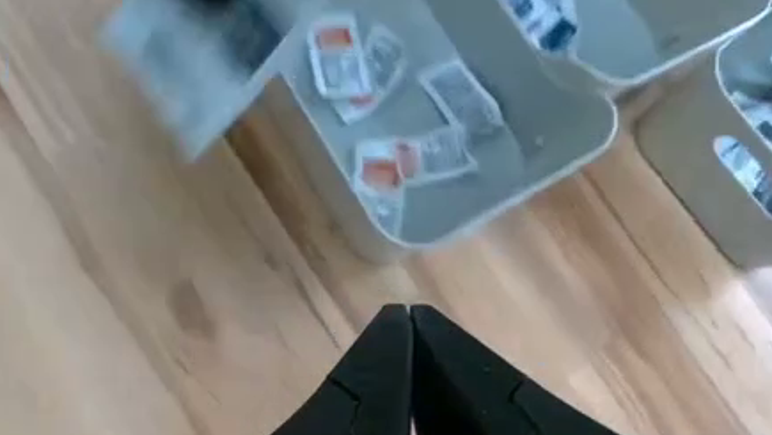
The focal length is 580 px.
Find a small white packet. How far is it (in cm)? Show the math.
Location: (343, 82)
Endpoints: (310, 63), (364, 51)
Apparent span = √((364 - 310)² + (63 - 51)²) = 55 px
Actual span ≈ 3.3 cm
Depth = focal length × actual span / apparent span = 580 × 3.3 / 55 = 34.8 cm
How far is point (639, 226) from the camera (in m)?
0.357
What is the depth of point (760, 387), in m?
0.343
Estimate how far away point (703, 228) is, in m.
0.364
